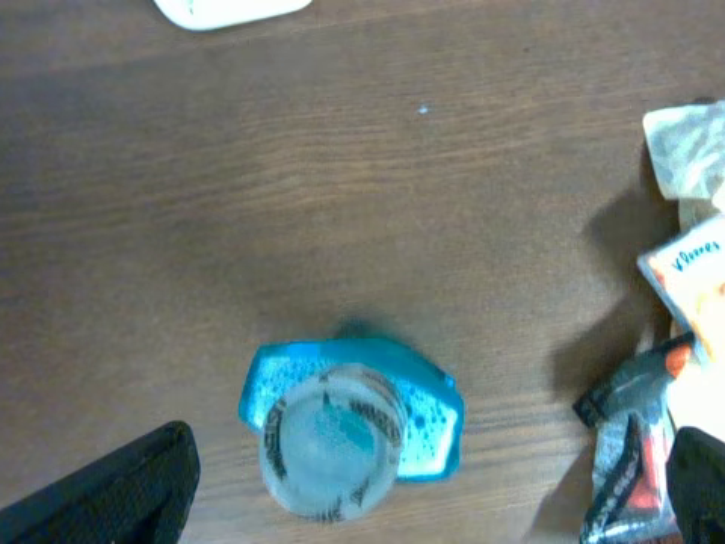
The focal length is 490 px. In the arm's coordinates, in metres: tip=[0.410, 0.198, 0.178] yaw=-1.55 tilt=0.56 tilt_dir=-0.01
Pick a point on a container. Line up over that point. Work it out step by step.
Container: pixel (348, 426)
Spot straight below the gripper: (427, 411)
Error right in the image ≈ -0.017 m
Error up in the image ≈ 0.002 m
Image right, in the arm's axes = (cos(yaw), sin(yaw)) = (cos(-1.55), sin(-1.55)) = (0.021, -1.000)
Image up, in the arm's axes = (-sin(yaw), cos(yaw)) = (1.000, 0.021)
Move = error right × image right + error up × image up = -0.017 × (0.021, -1.000) + 0.002 × (1.000, 0.021) = (0.002, 0.017) m
New position = tip + move = (0.410, 0.198) + (0.002, 0.017) = (0.412, 0.215) m
Distance to move = √(0.002² + 0.017²) = 0.017 m
Lined up before moving (within 0.02 m)? 0.017 < 0.02, so yes
